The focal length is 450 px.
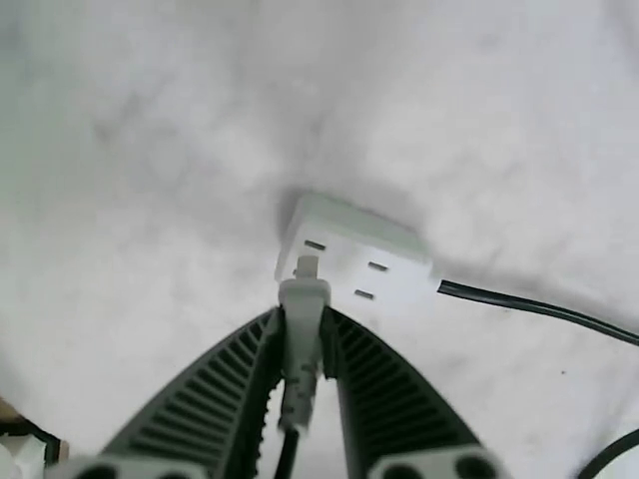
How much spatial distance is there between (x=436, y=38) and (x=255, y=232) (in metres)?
0.087

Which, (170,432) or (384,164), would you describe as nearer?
(170,432)

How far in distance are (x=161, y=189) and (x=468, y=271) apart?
0.379ft

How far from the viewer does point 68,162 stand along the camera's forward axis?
16.1cm

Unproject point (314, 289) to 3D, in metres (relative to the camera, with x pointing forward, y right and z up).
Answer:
(0.126, 0.001, -0.015)

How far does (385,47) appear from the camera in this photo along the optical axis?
0.434ft

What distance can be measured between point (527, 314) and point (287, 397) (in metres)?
0.104

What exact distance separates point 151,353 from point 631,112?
20.0 centimetres

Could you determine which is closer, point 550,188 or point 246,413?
point 246,413

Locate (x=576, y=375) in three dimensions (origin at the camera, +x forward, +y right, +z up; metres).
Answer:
(0.179, 0.105, -0.056)

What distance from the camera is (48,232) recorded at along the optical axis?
17.7 cm

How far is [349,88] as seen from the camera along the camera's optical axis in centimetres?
13.9

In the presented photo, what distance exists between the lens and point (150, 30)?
13.7cm

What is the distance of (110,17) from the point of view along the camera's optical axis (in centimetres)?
13.6

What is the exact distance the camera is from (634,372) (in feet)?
0.572

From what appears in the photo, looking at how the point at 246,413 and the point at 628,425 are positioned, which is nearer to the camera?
the point at 246,413

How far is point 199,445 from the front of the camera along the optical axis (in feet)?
0.271

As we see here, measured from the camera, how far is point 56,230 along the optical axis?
0.177m

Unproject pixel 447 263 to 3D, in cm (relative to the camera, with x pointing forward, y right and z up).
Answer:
(16.5, 5.0, -1.1)

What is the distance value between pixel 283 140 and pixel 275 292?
0.063 meters

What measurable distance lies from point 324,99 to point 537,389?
145mm
